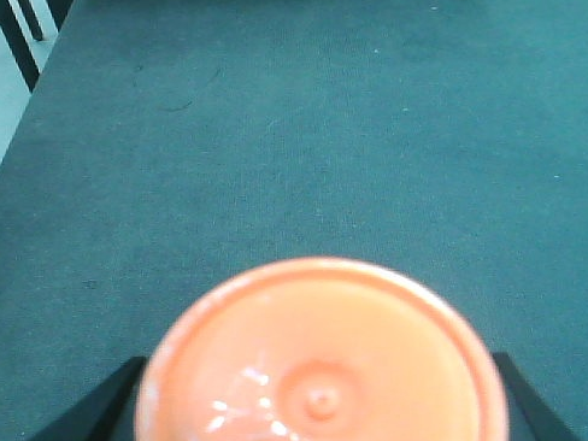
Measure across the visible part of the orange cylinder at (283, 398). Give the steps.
True size ≈ 5.2 cm
Opposite edges: (139, 398), (504, 398)
Size in pixels = 504 - 139 = 365 px
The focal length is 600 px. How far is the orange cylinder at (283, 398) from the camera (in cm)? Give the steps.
Depth = focal length * true size / size in pixels = 600 * 5.2 / 365 = 8.5 cm
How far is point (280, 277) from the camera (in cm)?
9.8
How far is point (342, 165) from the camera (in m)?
0.59
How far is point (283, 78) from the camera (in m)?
0.69
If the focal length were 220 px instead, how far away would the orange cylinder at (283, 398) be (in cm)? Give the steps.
Depth = focal length * true size / size in pixels = 220 * 5.2 / 365 = 3.1 cm
